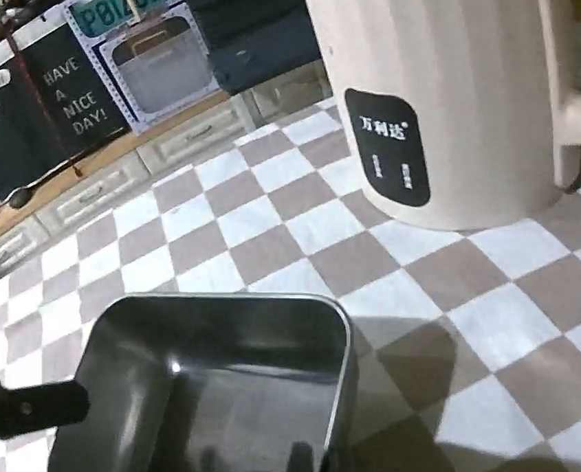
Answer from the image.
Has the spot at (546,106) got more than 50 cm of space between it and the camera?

No

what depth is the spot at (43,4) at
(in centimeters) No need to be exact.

155

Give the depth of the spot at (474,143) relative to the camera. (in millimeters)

235

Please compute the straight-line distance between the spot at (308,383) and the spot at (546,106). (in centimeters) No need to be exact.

17

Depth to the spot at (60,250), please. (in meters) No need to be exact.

0.41

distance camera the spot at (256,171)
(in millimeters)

383

